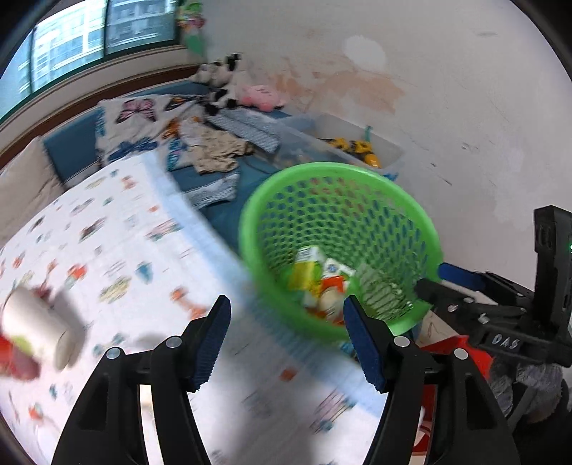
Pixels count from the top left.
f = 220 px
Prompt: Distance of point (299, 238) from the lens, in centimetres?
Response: 43.2 centimetres

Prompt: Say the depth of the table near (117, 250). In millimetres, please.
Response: 230 millimetres

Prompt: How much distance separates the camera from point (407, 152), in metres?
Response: 0.713 metres

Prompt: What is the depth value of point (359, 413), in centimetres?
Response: 15.2 centimetres

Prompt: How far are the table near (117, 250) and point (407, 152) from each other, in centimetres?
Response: 92.6 centimetres

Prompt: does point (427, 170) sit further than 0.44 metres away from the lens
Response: Yes

